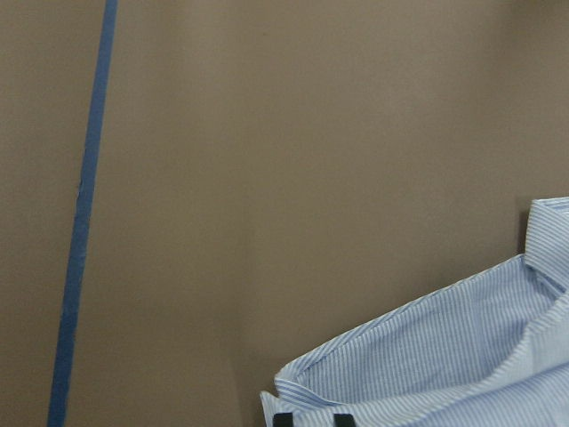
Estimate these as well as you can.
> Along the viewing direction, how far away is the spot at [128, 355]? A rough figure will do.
0.24m
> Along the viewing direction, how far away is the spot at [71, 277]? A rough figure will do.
0.25m
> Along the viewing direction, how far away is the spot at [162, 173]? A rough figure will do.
0.28m
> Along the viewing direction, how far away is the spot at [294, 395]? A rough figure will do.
0.22m
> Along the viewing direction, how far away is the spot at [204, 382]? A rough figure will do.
0.23m
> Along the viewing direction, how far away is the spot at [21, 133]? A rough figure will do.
0.28m
